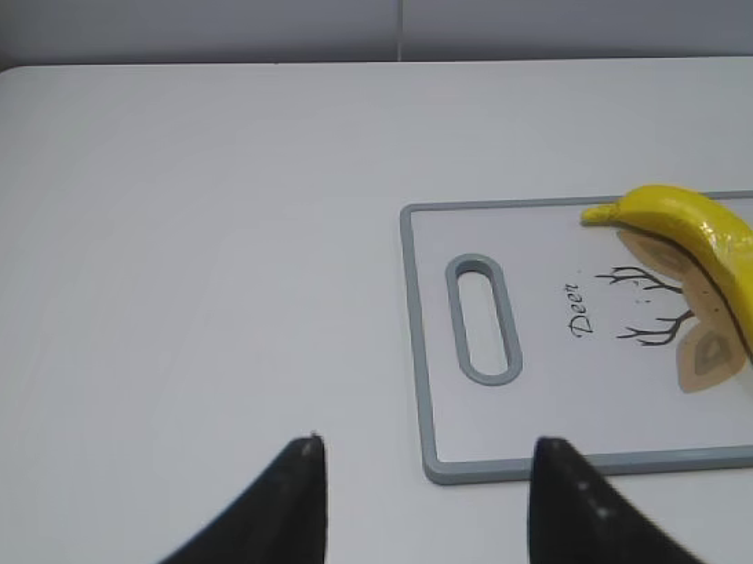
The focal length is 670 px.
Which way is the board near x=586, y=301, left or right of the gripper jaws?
right
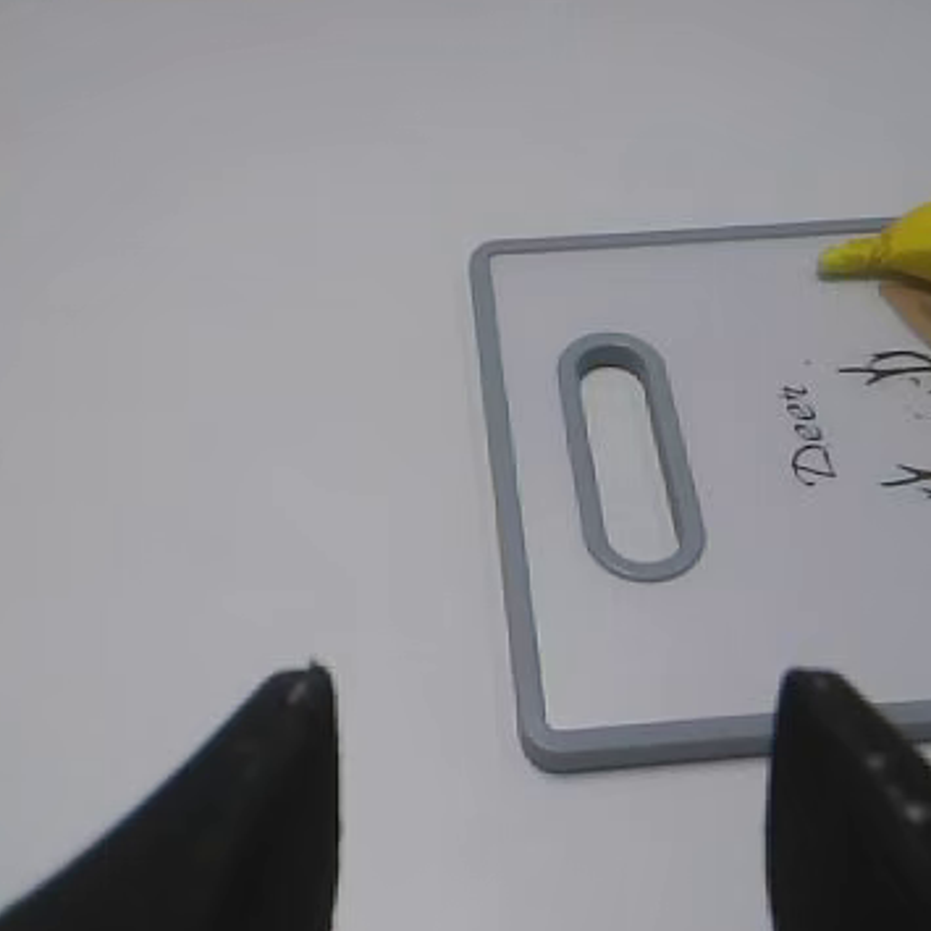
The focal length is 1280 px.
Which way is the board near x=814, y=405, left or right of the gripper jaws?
right
